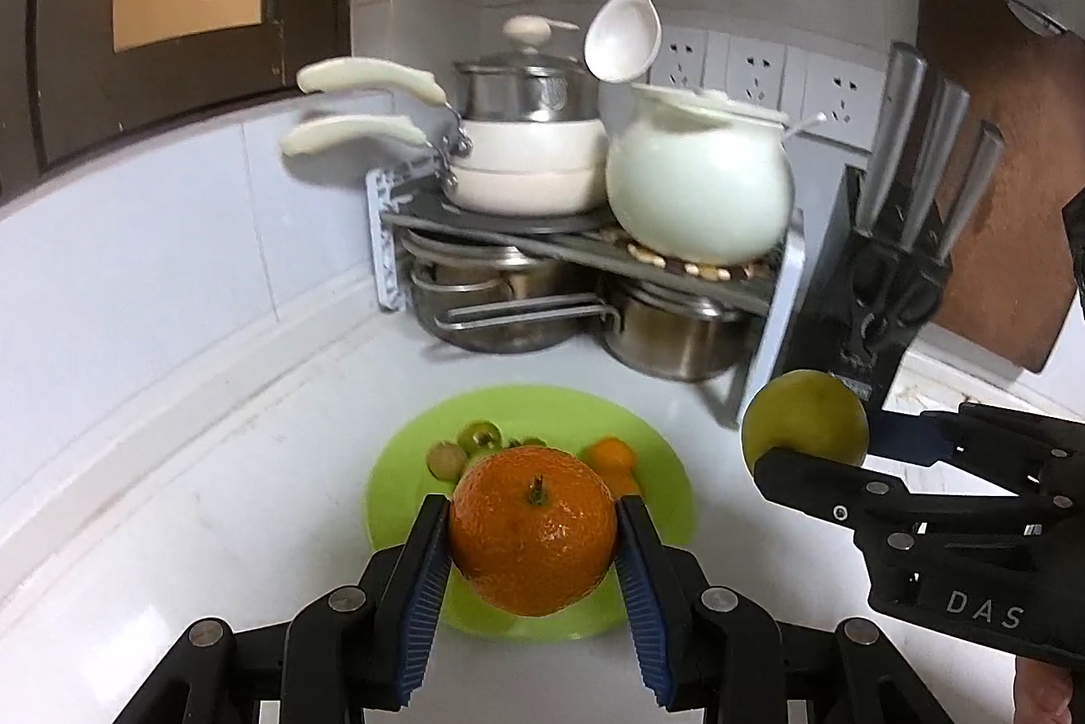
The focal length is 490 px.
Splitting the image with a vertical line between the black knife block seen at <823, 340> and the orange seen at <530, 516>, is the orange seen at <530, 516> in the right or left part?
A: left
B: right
A
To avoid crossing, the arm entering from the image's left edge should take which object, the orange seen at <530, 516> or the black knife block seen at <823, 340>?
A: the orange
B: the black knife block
A
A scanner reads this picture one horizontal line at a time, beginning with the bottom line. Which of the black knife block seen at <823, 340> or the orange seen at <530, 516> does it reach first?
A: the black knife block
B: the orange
B
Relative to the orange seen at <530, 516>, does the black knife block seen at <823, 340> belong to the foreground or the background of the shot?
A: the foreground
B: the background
B
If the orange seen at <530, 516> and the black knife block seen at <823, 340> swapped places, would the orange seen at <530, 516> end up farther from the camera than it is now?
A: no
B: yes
B
